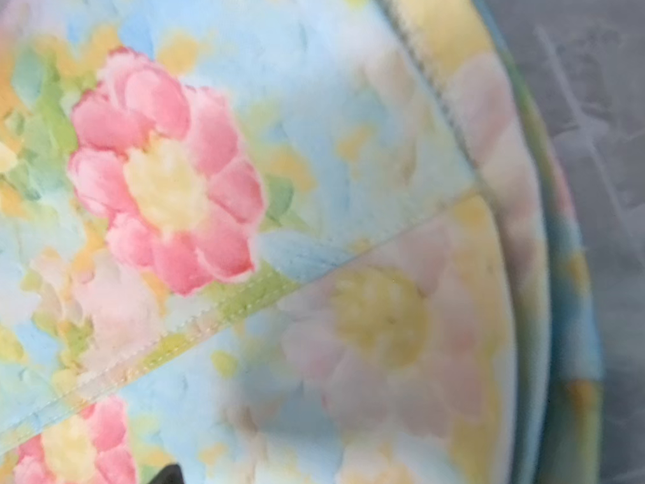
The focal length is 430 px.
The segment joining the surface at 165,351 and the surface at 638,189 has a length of 0.121m.
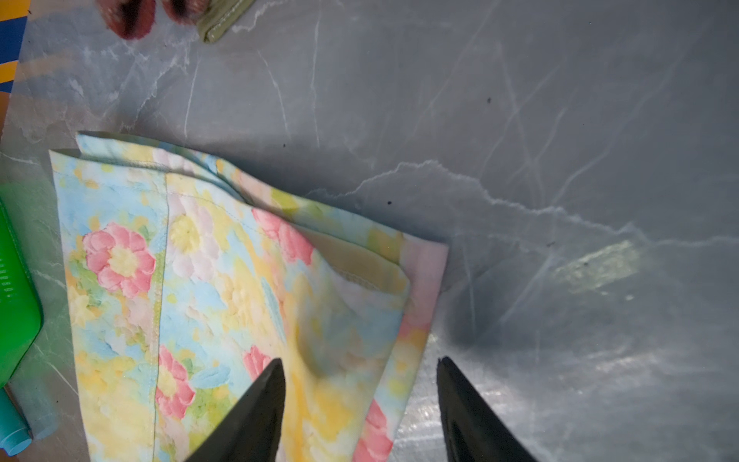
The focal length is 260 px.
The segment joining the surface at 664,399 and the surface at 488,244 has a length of 0.065m.
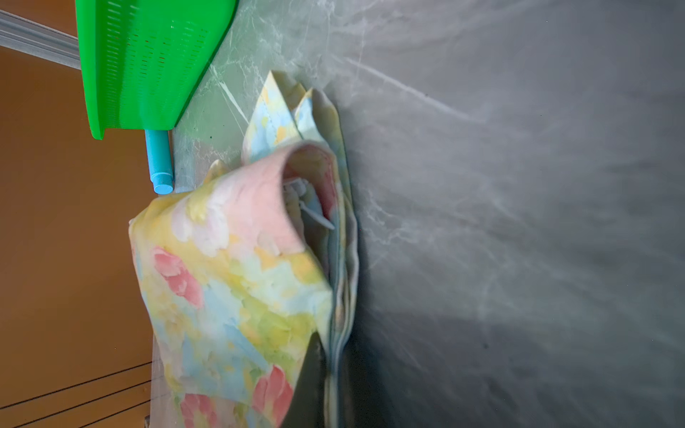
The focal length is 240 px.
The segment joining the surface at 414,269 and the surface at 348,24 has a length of 0.104m.
